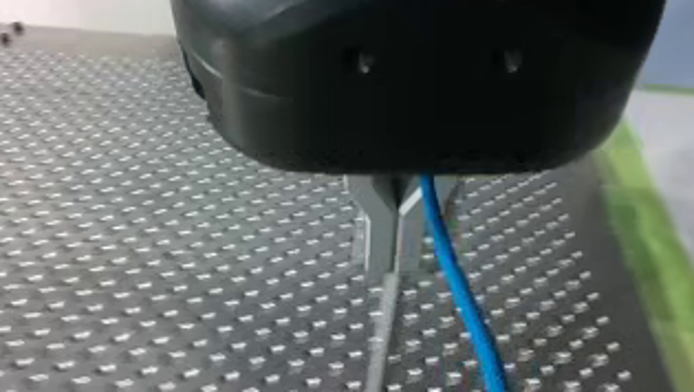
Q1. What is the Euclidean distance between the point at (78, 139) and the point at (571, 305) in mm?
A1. 365

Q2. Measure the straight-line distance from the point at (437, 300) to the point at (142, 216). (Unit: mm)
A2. 194

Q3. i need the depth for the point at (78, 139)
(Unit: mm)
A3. 501

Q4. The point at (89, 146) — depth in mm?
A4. 494

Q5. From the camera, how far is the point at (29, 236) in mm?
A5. 403

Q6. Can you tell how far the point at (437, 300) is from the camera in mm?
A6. 383

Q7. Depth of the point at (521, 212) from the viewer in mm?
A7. 464

